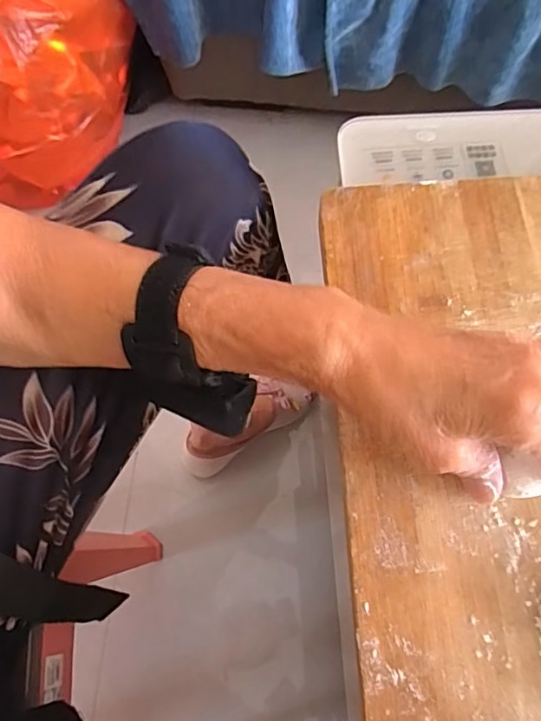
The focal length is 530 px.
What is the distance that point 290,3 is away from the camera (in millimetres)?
721

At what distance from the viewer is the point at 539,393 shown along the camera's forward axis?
7.92 inches

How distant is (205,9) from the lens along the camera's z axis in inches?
31.38

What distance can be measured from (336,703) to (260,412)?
38.6cm

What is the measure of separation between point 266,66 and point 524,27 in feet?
1.079

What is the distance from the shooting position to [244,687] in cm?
63.6

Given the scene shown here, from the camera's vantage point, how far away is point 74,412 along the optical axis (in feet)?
1.102

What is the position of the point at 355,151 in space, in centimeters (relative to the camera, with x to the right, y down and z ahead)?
(6.2, -14.1, 40.1)

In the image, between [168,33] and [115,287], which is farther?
[168,33]

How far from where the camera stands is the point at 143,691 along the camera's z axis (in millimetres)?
625

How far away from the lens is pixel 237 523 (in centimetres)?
72.1

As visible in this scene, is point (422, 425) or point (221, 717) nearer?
point (422, 425)

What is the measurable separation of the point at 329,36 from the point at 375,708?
0.782m

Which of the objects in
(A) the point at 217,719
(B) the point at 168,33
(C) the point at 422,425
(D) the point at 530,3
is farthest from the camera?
(B) the point at 168,33

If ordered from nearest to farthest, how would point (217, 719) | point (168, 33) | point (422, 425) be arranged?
point (422, 425) → point (217, 719) → point (168, 33)

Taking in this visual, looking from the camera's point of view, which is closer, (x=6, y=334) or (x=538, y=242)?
(x=6, y=334)

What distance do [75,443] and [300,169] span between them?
777mm

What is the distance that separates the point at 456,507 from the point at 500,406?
8.8cm

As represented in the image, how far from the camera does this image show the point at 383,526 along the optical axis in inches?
10.38

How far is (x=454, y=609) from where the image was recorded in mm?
245

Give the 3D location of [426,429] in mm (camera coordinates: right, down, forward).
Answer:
(66, 32, 218)

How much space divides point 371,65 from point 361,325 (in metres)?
0.686

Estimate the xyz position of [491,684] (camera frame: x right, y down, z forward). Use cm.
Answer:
(10.6, 15.7, 22.9)
